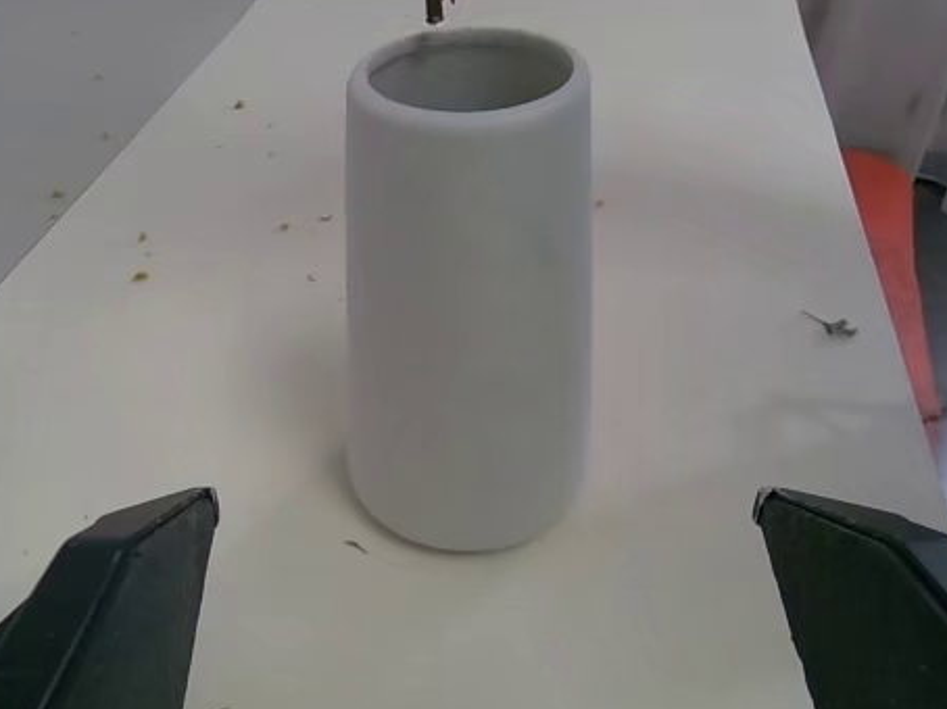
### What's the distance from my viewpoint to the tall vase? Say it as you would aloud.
eighteen centimetres

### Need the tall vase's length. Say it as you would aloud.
fifteen centimetres

